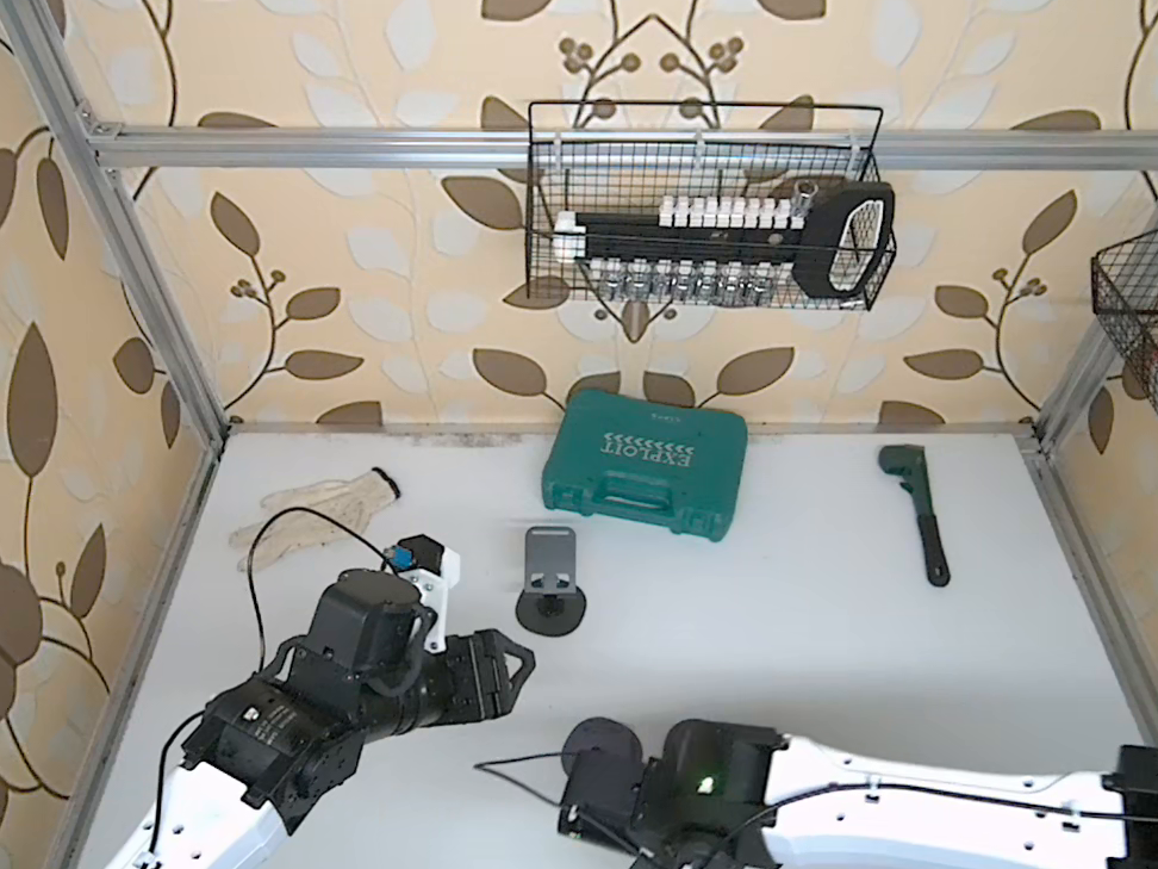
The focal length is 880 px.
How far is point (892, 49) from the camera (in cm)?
86.8
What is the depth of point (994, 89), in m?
0.902
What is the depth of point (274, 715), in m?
0.521
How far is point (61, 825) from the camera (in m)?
0.933
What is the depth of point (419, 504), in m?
1.141
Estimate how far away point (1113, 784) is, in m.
0.449
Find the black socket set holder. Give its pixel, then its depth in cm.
(714, 248), 85.0 cm
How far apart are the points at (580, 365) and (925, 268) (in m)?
0.444
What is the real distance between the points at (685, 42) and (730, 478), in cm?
50.7
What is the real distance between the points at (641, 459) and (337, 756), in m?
0.675
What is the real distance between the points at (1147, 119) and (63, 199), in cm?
114.8
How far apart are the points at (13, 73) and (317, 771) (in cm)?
78.5
